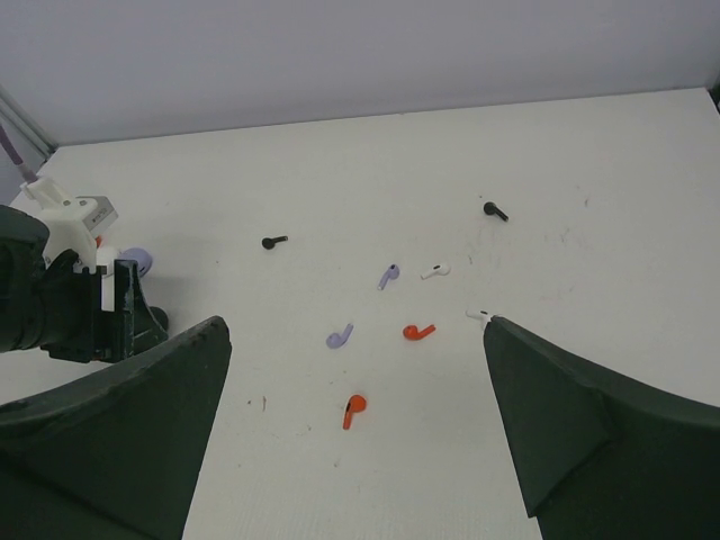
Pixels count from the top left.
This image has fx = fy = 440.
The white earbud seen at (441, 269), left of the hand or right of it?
Right
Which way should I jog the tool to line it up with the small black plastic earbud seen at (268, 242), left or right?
Left
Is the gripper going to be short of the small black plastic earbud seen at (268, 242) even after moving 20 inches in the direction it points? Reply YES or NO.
NO
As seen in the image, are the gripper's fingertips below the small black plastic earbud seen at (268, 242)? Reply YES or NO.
YES
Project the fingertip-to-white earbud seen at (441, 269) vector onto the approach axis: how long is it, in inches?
8.9 inches
